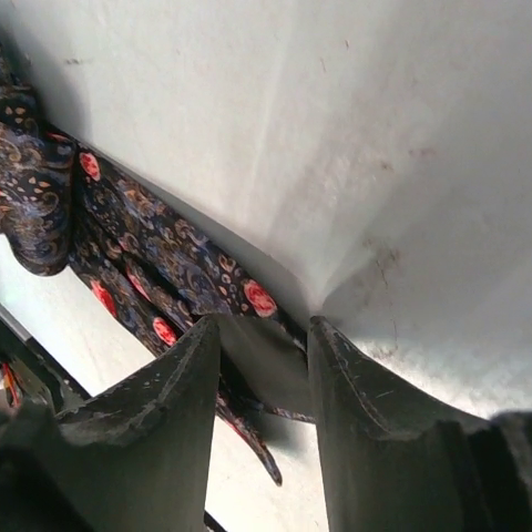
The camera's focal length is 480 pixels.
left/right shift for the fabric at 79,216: 3.1 in to the left
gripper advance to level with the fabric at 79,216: 2.5 in
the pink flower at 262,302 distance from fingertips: 0.3 in
